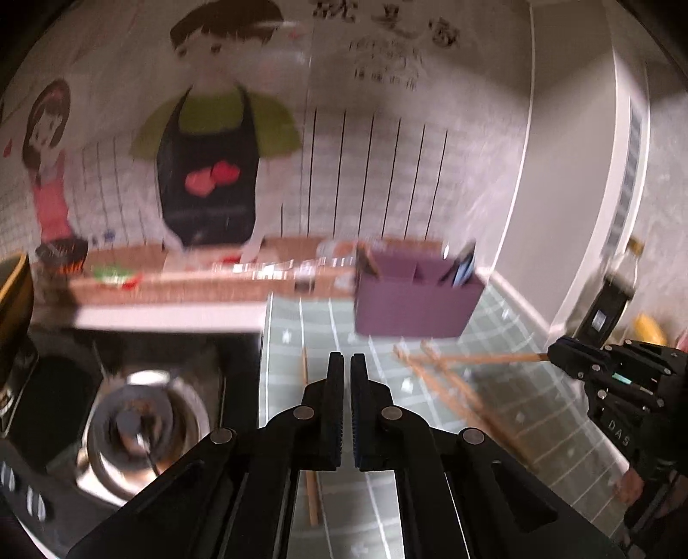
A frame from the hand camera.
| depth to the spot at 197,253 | 379 mm. |
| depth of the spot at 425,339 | 395 mm. |
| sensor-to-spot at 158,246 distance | 355 mm. |
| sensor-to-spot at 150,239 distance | 345 mm. |
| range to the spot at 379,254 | 397 mm. |
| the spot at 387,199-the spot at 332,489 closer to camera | The spot at 332,489. |
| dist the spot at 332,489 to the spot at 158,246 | 426 mm. |
